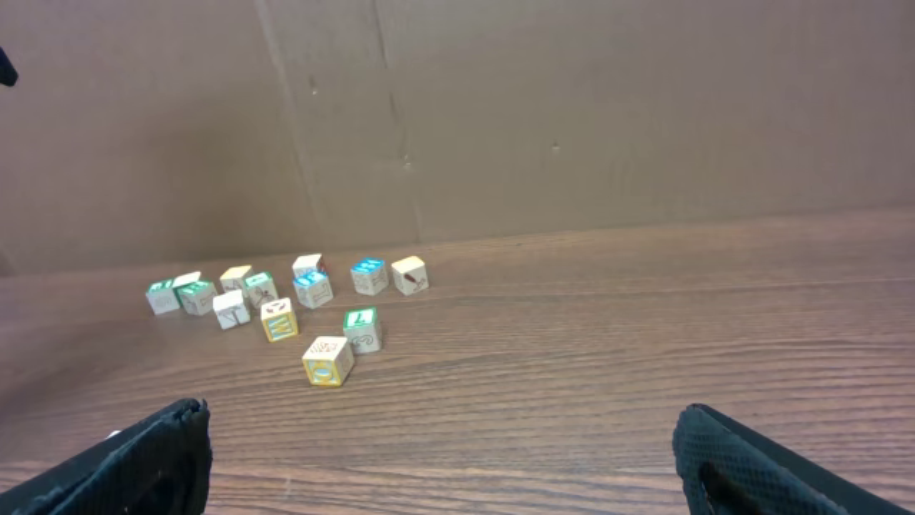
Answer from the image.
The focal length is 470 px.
- how far do the fingers have to go forward to get to the yellow cube at (278,315)
- Still 33.0 cm.
- Compute the lateral displacement of the yellow cube at (278,315) from the center of the fingertips.
- It's 18.0 cm to the left.
